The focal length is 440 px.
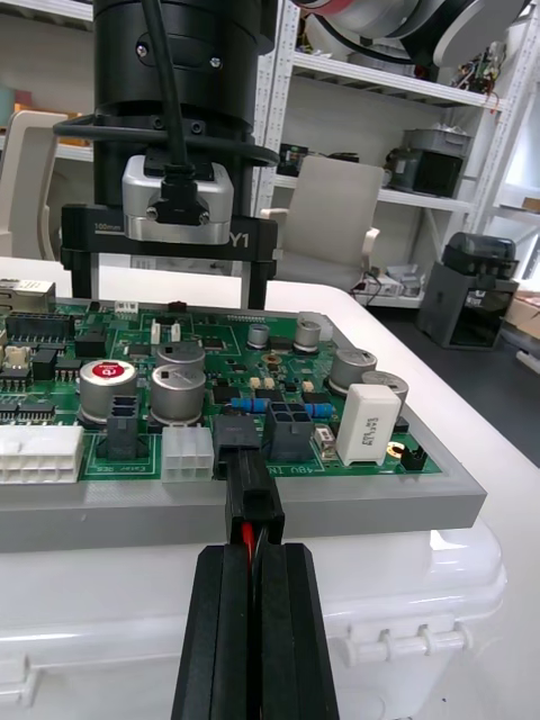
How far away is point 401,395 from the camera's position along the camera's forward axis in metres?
0.162

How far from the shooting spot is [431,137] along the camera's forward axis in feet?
8.845

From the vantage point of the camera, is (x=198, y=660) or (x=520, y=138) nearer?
(x=198, y=660)

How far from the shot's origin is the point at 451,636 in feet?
0.524

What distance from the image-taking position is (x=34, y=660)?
0.423 feet

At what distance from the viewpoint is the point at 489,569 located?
0.166m

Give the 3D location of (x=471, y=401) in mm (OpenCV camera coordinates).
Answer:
(1053, 219, 2252)

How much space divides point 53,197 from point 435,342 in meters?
2.576

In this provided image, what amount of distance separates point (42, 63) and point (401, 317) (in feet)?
9.130

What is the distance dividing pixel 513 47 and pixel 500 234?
109.1cm

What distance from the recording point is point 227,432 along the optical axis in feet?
0.432

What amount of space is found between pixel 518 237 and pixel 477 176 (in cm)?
56.5

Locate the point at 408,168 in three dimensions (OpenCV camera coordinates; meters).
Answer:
(0.907, -1.212, 2.791)

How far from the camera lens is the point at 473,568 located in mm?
164

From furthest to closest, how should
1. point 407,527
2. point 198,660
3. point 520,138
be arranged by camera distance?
point 520,138, point 407,527, point 198,660

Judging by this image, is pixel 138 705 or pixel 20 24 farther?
pixel 20 24

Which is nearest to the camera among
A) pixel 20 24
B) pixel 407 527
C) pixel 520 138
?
pixel 407 527

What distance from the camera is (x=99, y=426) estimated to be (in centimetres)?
14.4

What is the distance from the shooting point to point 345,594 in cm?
15.0

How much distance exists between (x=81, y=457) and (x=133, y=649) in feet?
0.212

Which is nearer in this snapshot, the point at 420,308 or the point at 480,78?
the point at 480,78

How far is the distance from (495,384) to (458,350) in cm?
47.4

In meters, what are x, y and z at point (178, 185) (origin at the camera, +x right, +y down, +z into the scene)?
(-0.029, -0.057, 0.145)
